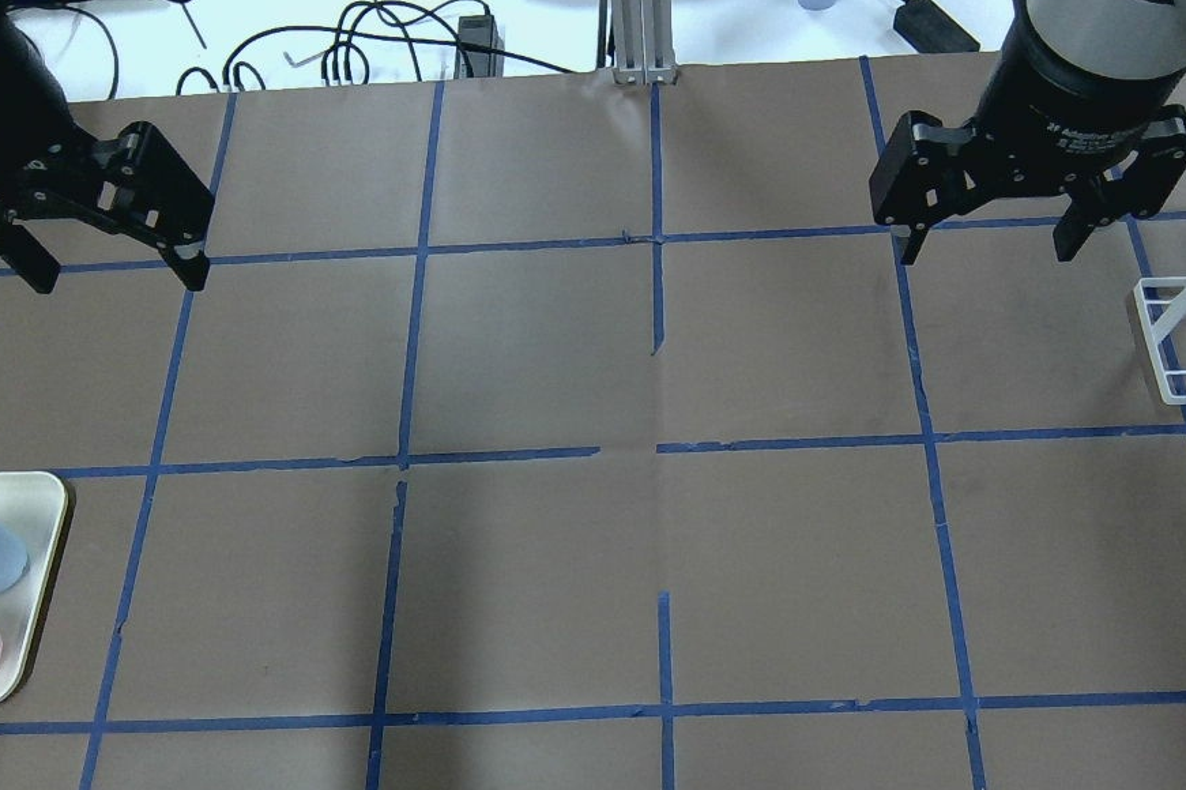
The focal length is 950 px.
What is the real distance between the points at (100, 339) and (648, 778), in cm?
70.5
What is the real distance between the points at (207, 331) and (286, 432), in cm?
15.2
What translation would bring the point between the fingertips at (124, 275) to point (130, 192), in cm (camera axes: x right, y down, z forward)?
3.5, -3.0, -6.0
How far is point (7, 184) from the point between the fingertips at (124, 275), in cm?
8.8
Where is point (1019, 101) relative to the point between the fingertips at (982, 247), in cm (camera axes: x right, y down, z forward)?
-3.5, -3.1, -14.3
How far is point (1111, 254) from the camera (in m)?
0.943
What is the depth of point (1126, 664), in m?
0.779
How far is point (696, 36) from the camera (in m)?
1.209
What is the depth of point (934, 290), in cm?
94.0
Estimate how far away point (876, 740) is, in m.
0.766
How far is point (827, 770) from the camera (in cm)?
76.0
